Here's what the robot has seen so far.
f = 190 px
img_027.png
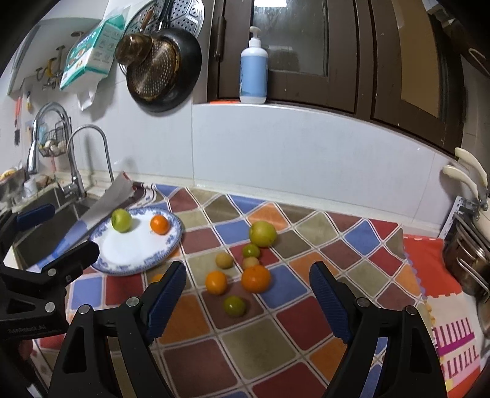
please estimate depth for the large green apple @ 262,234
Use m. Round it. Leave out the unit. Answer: 0.32
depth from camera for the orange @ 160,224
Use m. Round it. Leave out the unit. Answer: 0.34
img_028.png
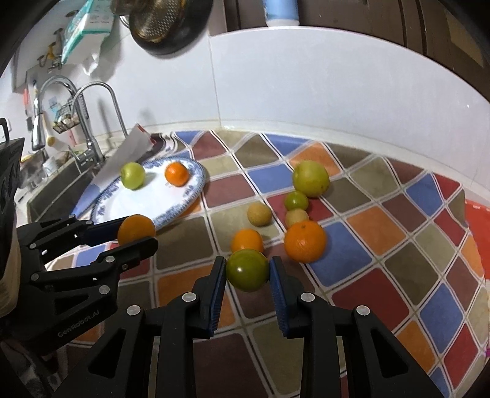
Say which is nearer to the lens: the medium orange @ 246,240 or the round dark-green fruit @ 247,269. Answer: round dark-green fruit
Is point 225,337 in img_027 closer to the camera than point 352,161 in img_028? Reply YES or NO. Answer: YES.
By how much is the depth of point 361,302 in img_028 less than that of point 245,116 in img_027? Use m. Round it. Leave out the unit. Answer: 0.22
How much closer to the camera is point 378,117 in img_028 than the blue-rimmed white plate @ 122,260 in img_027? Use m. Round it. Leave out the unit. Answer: 0.05
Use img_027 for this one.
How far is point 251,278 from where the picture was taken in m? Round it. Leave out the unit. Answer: 0.25
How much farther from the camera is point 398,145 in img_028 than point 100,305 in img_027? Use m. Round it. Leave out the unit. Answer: 0.05
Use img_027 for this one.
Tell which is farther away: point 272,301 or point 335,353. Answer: point 272,301
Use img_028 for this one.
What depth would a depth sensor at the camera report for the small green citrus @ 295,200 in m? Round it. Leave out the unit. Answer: 0.22
